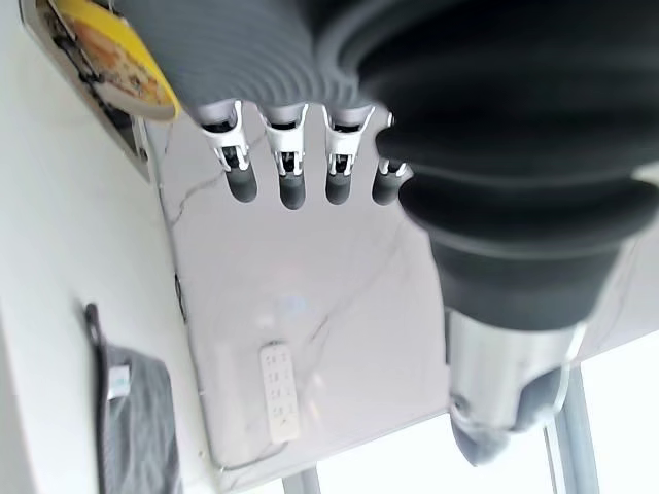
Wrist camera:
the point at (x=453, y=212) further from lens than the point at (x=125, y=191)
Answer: nope
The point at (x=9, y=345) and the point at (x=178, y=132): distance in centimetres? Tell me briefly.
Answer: Around 64.7 cm, point to point.
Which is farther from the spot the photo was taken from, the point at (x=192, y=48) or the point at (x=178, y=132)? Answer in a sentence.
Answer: The point at (x=178, y=132) lies farther out.
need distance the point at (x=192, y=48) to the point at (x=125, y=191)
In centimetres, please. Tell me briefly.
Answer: 50.3 cm
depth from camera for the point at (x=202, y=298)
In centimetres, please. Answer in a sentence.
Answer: I'd say 72.3 cm.
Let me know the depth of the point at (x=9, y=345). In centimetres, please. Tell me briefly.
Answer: Looks like 19.2 cm.
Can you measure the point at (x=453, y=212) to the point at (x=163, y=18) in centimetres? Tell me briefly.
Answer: 7.0 cm
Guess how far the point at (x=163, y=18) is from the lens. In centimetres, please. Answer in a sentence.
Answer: Its depth is about 6.4 cm.
